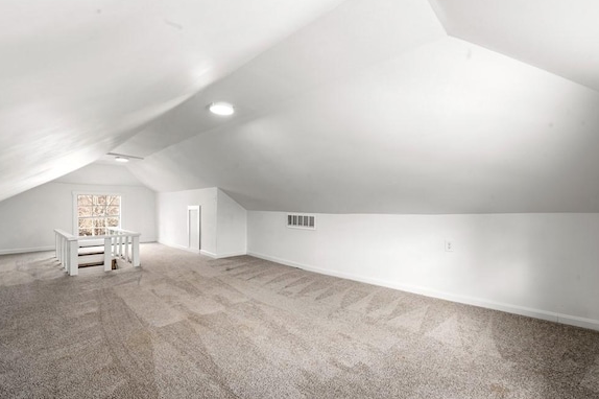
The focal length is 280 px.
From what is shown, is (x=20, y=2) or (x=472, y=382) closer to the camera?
(x=20, y=2)

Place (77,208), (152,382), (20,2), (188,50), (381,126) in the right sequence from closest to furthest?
(20,2) → (188,50) → (152,382) → (381,126) → (77,208)

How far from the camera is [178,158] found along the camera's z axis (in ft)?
17.6

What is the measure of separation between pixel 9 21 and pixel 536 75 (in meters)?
2.48

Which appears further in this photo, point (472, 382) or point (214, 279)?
point (214, 279)

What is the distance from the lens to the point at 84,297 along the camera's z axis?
3.56 m

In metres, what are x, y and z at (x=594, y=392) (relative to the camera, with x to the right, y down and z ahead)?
(1.95, 1.28, 1.93)

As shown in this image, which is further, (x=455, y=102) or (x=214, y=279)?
(x=214, y=279)

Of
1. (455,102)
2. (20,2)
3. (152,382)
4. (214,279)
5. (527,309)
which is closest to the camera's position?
(20,2)

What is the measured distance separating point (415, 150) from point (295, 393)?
92.9 inches

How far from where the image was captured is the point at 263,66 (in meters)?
2.06

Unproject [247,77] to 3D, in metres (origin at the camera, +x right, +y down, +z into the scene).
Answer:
(-0.41, -0.96, 2.25)

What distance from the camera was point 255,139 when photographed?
3731mm

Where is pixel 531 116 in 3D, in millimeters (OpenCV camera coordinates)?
(1698, -605, 2174)

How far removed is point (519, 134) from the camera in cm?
235

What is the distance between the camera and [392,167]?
129 inches

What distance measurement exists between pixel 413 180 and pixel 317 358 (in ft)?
7.24

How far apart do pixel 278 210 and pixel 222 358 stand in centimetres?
389

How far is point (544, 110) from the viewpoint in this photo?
2097 mm

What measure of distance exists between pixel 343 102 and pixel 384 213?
221 centimetres

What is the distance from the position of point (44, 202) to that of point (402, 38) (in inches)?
359

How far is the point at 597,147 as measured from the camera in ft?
7.53

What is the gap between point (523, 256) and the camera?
325cm
